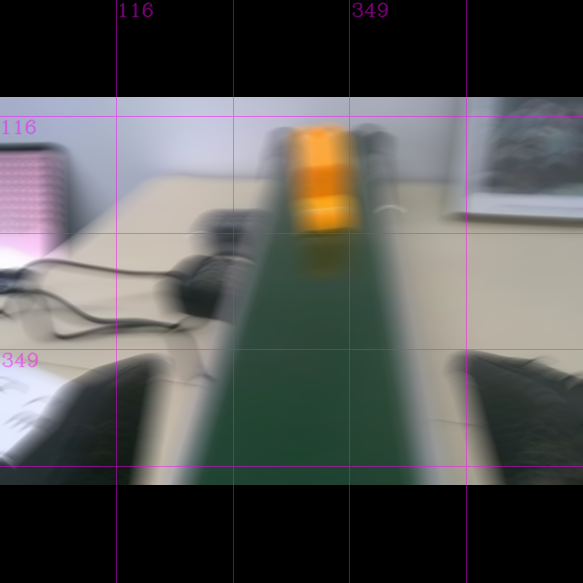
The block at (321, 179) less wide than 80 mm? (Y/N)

Y

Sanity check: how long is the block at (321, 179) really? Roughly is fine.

72 mm

